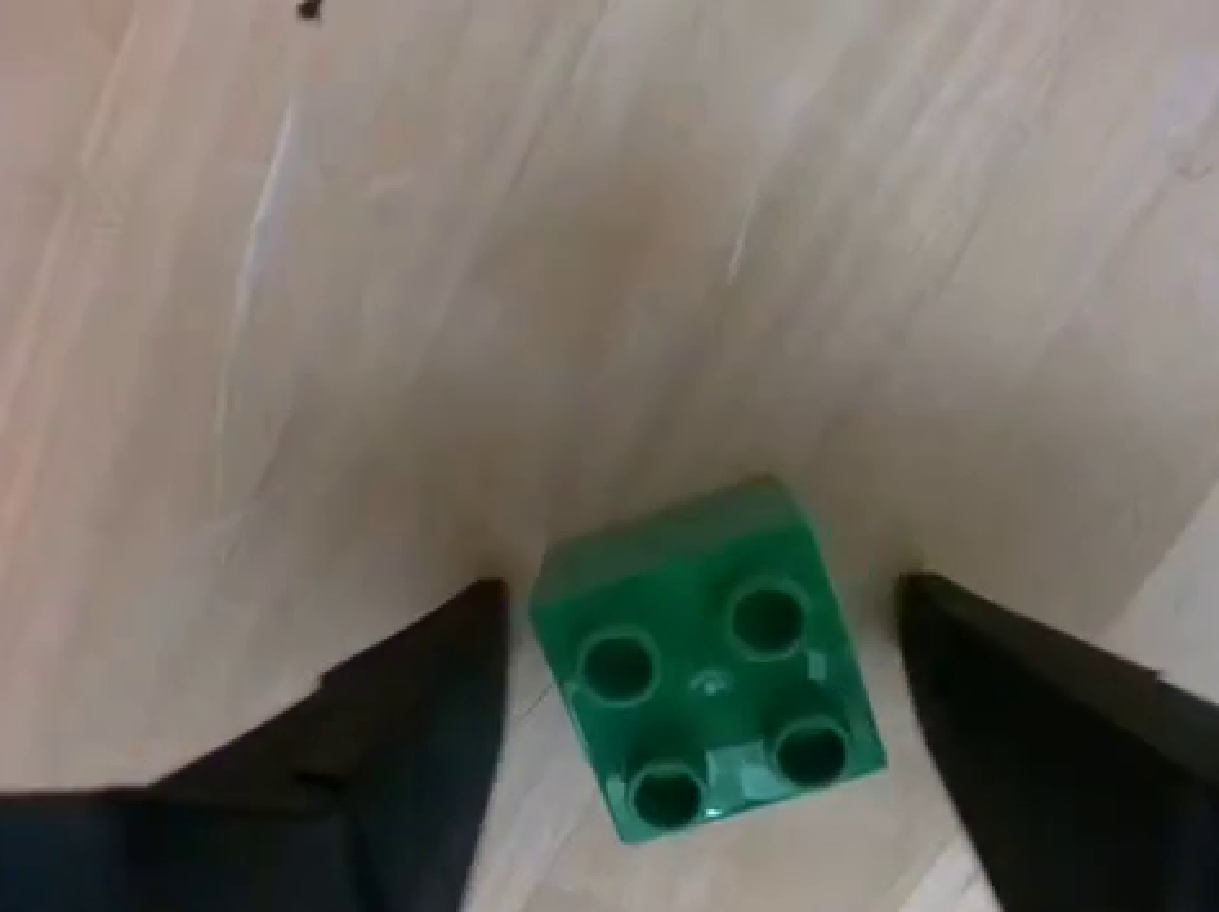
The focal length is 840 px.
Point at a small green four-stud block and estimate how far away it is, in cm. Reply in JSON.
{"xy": [704, 696], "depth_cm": 7.5}
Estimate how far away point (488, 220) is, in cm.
7.8
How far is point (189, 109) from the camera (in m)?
0.076
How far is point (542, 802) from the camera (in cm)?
9.5
